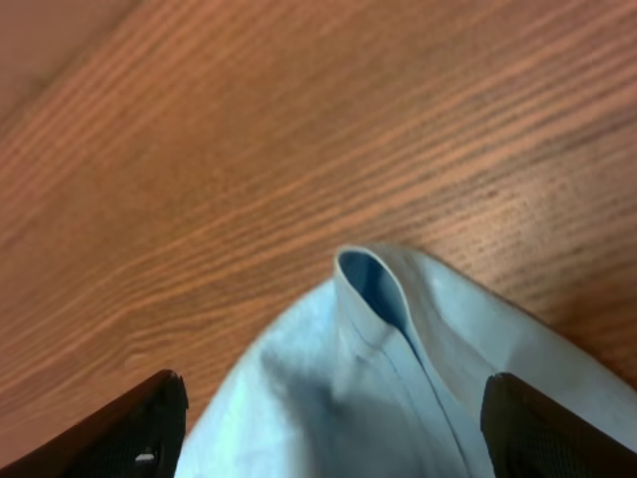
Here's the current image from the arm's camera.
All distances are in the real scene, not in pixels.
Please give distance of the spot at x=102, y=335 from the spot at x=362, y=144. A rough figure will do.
approx. 0.16 m

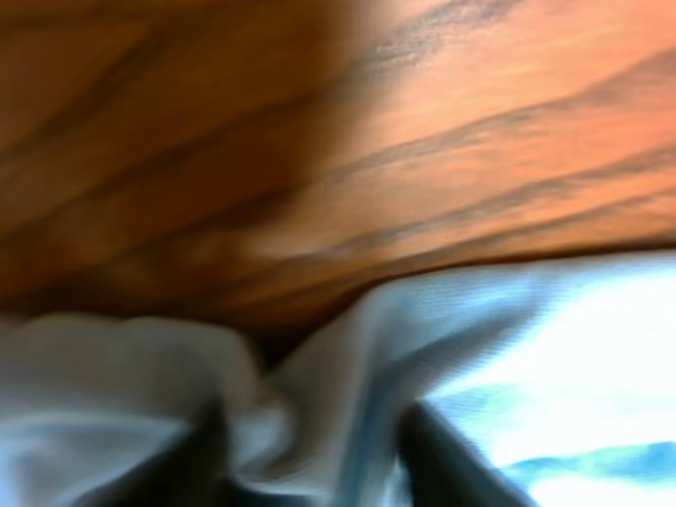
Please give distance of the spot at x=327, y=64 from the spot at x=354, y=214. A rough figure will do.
approx. 0.03 m

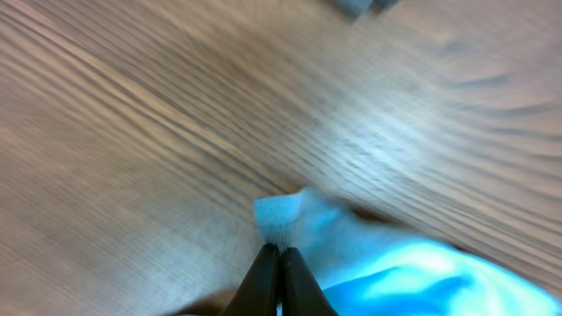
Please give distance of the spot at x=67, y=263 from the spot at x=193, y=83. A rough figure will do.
approx. 0.14 m

